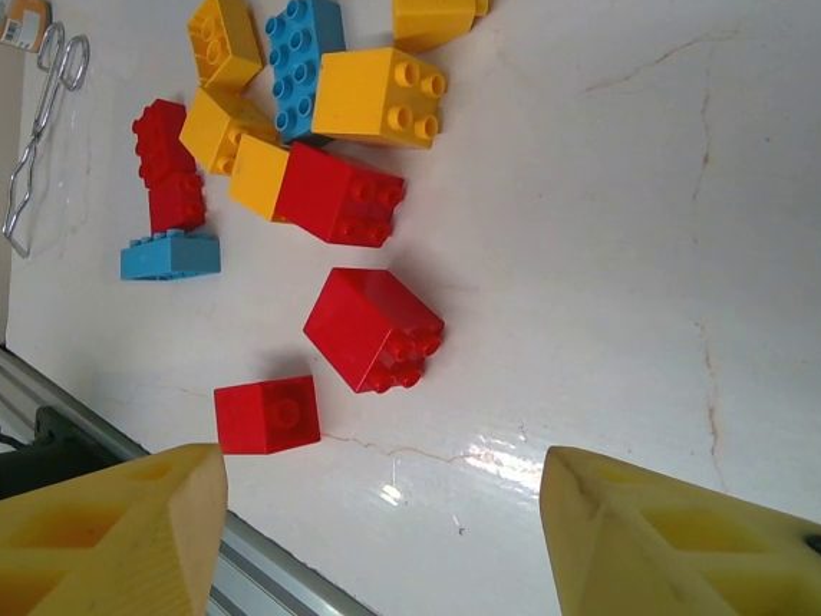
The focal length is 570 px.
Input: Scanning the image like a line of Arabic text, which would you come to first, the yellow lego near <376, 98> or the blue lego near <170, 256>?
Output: the yellow lego
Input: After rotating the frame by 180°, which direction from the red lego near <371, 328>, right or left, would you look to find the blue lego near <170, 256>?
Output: right
